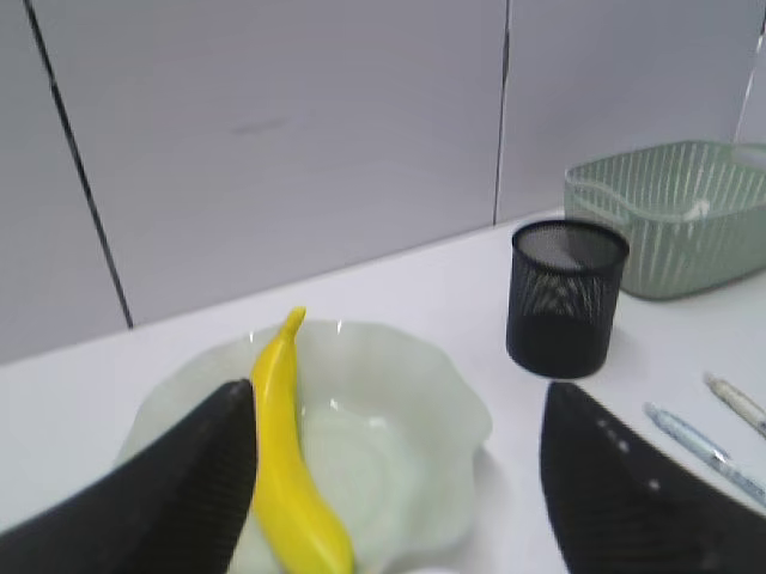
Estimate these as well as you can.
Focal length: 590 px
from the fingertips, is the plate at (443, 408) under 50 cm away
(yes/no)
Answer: yes
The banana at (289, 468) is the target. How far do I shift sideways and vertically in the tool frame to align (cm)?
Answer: 5.7 cm to the left, then 15.3 cm down
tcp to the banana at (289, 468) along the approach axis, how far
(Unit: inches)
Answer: approximately 6.8 in
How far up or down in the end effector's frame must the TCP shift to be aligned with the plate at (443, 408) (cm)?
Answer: 14.2 cm down
